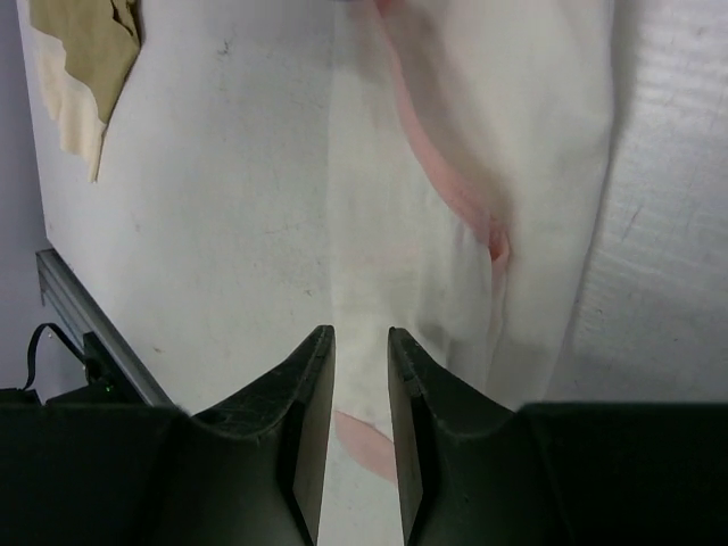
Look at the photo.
Q: Need depth of the surface at (465,356) from the camera. Give it in cm.
A: 15.6
Q: Judging from the image, how far is the surface at (272,513) from the surface at (349,182)? Give it in cm.
A: 14.0
Q: For this image, determine the depth of the surface at (96,152). Give it in cm.
A: 39.0
Q: Say the depth of the surface at (360,40). Give it in cm.
A: 16.7
Q: From the camera's point of view, is the surface at (660,349) or the surface at (414,274) farther away?
A: surface at (414,274)
Q: Need the closer of the surface at (349,182) and the surface at (272,513) to the camera.
A: surface at (272,513)
Q: distance from the surface at (360,40) to the surface at (660,349)? Give it in cm.
A: 14.3
